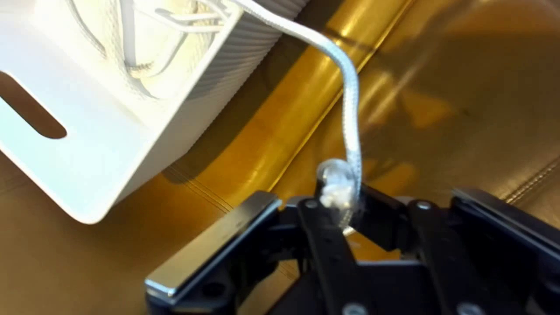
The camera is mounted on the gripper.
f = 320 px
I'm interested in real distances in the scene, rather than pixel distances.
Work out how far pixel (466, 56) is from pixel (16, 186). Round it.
It comes to 18 inches.
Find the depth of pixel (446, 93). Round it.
13 inches from the camera.
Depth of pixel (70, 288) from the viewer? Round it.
I'd estimate 11 inches.
